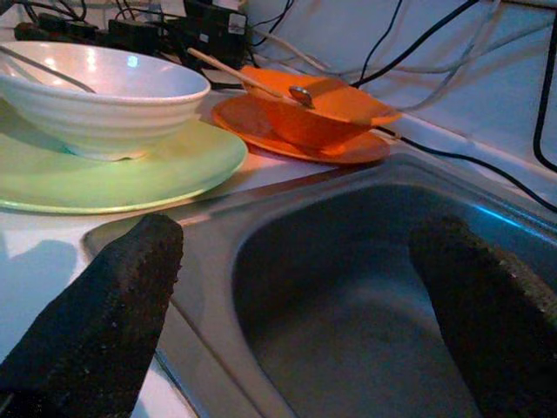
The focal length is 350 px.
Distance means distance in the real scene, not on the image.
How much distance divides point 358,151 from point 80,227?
1.040ft

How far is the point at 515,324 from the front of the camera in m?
0.07

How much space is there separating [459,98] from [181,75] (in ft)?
1.23

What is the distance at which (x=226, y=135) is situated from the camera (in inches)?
13.78

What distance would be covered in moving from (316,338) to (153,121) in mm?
291

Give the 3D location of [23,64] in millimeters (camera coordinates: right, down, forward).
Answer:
(-200, -109, 268)

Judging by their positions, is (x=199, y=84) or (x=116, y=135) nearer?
(x=116, y=135)

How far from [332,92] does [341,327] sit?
0.31 meters

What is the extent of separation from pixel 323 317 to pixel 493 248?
1.182ft

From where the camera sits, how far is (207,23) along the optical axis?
654 millimetres

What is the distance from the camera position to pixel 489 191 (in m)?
0.43

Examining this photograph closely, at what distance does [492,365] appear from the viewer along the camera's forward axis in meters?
0.07

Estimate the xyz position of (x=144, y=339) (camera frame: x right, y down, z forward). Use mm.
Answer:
(-29, 28, 73)

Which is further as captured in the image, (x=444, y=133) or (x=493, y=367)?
(x=444, y=133)

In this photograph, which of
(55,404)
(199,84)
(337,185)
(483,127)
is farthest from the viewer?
(483,127)

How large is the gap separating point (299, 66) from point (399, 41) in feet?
0.67

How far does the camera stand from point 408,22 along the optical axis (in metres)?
0.49

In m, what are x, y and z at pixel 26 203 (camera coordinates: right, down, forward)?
(-0.156, -0.001, 0.212)

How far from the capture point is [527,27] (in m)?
0.40

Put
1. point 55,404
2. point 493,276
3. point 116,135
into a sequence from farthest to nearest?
point 116,135 → point 493,276 → point 55,404

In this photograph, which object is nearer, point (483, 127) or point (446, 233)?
point (446, 233)

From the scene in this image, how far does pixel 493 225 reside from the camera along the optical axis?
1.274 ft

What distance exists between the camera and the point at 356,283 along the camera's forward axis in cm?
44.1
